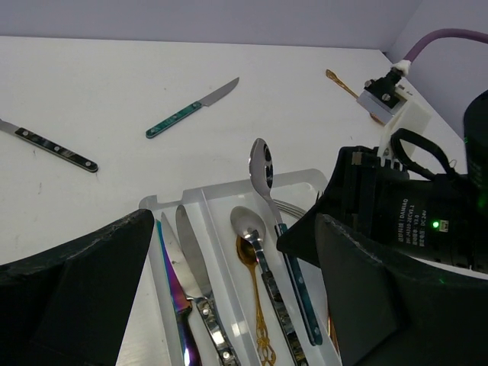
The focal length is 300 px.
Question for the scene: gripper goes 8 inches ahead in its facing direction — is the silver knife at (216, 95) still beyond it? yes
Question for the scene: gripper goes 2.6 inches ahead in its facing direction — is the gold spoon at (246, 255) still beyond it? yes
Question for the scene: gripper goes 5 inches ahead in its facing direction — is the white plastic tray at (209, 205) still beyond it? yes
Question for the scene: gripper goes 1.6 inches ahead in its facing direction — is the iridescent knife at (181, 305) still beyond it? no
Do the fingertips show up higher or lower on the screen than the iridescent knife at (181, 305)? higher
